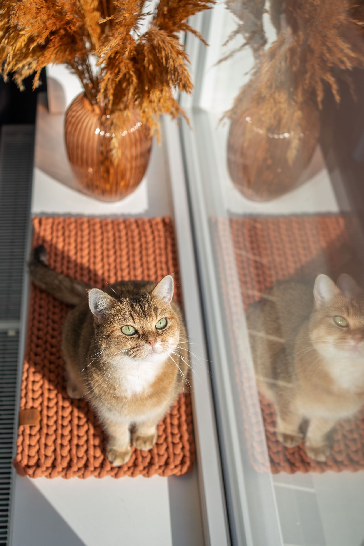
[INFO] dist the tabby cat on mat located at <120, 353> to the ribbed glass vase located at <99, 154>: 48cm
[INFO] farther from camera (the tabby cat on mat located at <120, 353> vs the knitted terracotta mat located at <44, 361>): the knitted terracotta mat
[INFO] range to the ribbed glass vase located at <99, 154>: 115cm
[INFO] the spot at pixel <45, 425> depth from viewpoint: 99cm
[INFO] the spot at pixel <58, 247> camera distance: 120cm
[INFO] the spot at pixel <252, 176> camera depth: 117cm
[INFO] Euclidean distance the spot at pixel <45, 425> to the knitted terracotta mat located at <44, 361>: 12cm
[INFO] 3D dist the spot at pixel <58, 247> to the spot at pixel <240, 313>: 40cm
